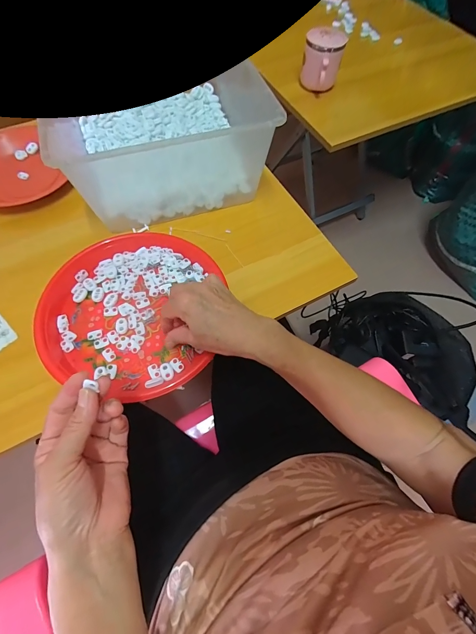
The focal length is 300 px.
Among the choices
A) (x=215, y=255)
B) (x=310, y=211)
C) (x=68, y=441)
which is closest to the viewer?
(x=68, y=441)

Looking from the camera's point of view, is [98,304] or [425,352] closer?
[98,304]

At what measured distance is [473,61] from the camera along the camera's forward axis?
749 millimetres

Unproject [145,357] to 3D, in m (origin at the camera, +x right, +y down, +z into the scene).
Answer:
(-0.117, 0.052, 0.376)

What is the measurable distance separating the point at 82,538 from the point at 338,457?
26.5 cm

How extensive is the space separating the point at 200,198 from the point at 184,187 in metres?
0.03

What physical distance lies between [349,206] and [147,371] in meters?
0.99

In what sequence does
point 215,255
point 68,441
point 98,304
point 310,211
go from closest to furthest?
1. point 68,441
2. point 98,304
3. point 215,255
4. point 310,211

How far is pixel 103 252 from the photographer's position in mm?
431

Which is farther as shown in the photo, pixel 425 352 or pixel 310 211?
pixel 310 211

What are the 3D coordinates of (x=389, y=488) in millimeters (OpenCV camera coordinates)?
(171, 194, 335)

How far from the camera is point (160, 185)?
0.48m

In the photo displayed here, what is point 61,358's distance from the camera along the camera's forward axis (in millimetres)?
367

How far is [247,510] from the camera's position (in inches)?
11.48

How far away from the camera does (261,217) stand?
1.593 feet

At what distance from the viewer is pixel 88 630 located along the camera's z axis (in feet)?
0.67

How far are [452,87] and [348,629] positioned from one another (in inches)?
46.53

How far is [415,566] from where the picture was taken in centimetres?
19.8

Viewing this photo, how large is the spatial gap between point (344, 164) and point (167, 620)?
1.15 meters

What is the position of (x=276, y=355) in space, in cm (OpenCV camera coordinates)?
(4.0, 4.0, 30.5)

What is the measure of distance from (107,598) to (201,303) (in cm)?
24.3

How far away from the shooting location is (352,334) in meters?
0.59

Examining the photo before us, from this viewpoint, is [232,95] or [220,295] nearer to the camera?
[220,295]
